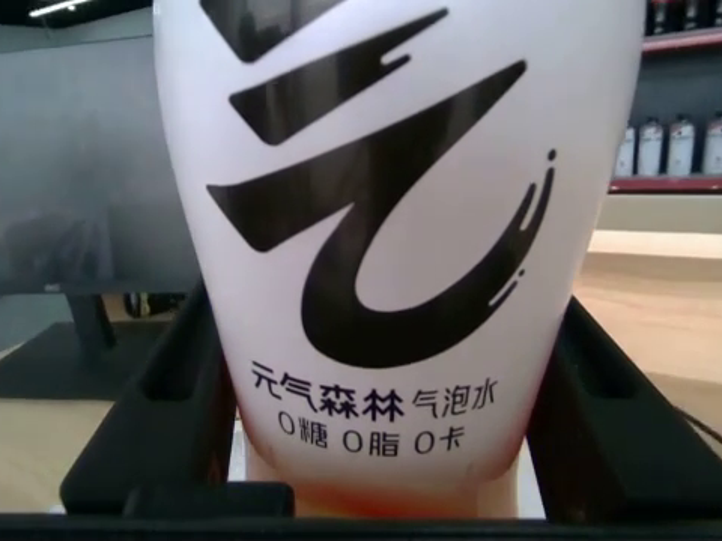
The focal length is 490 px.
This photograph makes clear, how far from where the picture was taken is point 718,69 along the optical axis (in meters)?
1.601

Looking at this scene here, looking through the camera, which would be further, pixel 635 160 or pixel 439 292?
pixel 635 160

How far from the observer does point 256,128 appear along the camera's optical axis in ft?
0.187

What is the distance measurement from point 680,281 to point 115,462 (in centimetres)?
52.7

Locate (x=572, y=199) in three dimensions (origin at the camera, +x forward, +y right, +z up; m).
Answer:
(0.065, 0.027, 0.009)

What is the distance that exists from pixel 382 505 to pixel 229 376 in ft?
0.116

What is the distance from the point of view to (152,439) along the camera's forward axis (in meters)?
0.070

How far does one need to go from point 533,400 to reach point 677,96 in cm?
197.8

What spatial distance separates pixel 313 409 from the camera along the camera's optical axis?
76 mm

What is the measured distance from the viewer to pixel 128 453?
67 millimetres

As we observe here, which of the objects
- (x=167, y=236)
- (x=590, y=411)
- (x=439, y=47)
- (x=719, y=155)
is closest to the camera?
(x=439, y=47)

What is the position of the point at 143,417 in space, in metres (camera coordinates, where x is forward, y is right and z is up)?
(0.073, -0.033, -0.022)

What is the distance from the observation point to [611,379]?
86 millimetres

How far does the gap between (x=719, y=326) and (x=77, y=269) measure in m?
0.681

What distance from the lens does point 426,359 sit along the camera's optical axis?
0.070 metres

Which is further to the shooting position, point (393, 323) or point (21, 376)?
point (21, 376)

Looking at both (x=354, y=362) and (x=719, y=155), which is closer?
(x=354, y=362)

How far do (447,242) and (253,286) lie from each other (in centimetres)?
2.7

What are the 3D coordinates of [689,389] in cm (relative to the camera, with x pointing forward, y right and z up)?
(47.7, 31.1, -11.4)

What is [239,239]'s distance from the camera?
6.5cm

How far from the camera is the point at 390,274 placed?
6.3cm

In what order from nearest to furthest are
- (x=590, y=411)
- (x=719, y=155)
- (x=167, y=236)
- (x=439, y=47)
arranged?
(x=439, y=47), (x=590, y=411), (x=167, y=236), (x=719, y=155)

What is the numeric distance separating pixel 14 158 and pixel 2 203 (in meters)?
0.058
